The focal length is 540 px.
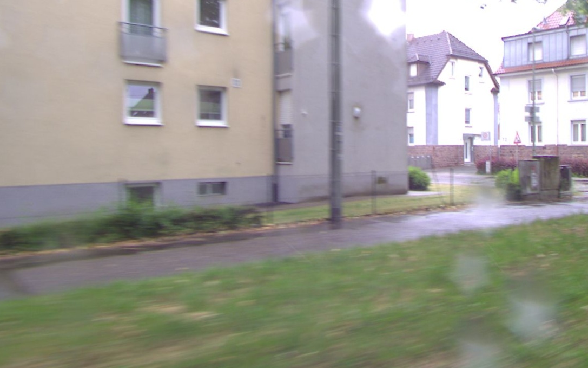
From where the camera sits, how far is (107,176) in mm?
15130

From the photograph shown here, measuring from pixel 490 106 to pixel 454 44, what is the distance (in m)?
7.15

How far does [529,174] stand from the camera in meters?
16.3

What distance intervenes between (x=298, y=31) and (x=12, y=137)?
8.10m

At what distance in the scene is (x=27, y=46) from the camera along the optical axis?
45.9ft

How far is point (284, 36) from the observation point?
17662 millimetres

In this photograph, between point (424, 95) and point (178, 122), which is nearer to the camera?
point (178, 122)

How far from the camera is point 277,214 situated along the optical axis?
1425cm

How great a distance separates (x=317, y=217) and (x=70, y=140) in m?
6.70

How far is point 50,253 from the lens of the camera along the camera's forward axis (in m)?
9.41

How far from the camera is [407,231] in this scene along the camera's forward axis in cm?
1028

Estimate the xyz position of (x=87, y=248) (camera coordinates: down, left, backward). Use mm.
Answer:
(1019, 3422, -9750)

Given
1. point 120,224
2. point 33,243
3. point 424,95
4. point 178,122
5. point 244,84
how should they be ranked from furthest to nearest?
point 424,95, point 244,84, point 178,122, point 120,224, point 33,243

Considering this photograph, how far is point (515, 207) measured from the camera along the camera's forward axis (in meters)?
14.1

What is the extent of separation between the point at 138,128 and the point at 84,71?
194 cm

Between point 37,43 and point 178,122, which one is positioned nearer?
point 37,43

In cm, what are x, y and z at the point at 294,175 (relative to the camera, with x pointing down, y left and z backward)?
(-25, -3, -1706)

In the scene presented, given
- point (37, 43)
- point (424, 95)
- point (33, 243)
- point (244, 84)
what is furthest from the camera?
point (424, 95)

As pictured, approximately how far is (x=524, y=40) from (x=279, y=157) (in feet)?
91.3

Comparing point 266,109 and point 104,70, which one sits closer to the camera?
point 104,70

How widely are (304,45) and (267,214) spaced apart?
5632mm

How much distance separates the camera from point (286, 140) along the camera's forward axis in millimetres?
17219

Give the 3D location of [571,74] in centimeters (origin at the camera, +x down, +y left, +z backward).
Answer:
(-721, -1913, -3452)
